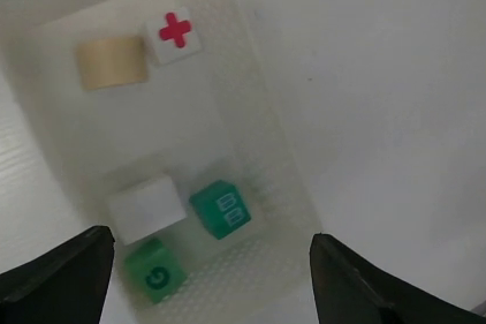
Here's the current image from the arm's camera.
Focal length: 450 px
<question>If the teal cube seen at <222, 208> and the plain white cube seen at <144, 210> swapped places, which one would move leftward in the picture, the teal cube seen at <222, 208> or the plain white cube seen at <144, 210>?</question>
<answer>The teal cube.</answer>
<question>If a box is put right beside the round tan cylinder seen at <112, 61> on its left-hand side in the picture, is it horizontally closer to the teal cube seen at <222, 208> than the round tan cylinder seen at <112, 61> is?</question>
<answer>No.</answer>
